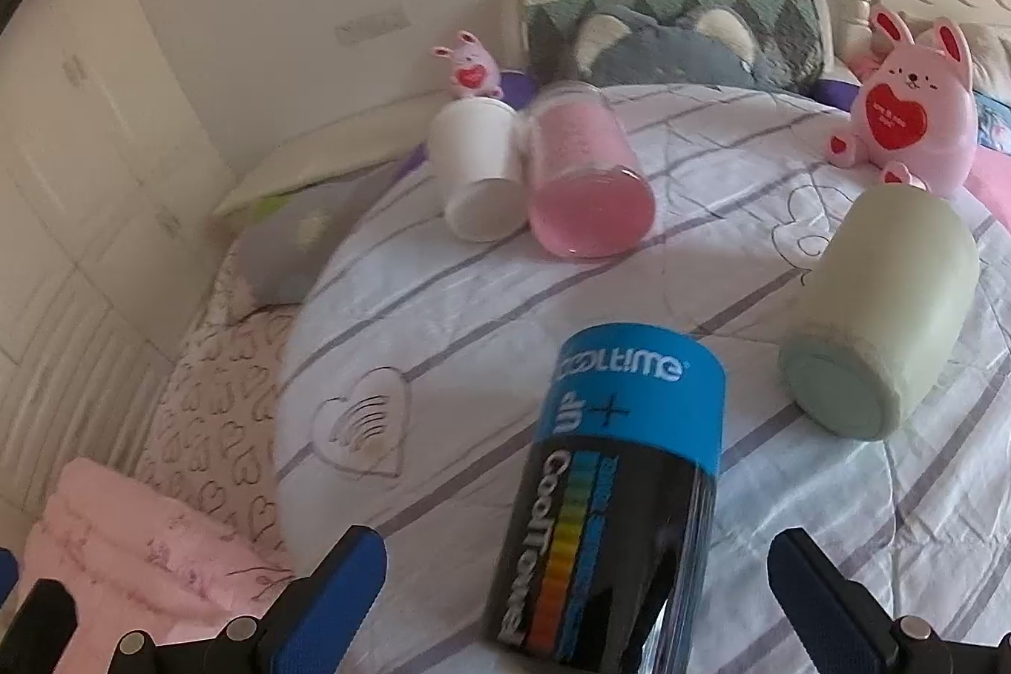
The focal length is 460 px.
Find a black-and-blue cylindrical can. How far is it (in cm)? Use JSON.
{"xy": [621, 526], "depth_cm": 11.4}
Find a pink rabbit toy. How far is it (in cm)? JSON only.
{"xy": [909, 111], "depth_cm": 20.9}
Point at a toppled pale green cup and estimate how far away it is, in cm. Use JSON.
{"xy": [880, 317], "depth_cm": 13.6}
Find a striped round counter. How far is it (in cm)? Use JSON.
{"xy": [917, 526], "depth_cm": 14.4}
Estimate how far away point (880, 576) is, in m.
0.139
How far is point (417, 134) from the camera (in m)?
0.957
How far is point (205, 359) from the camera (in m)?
0.946
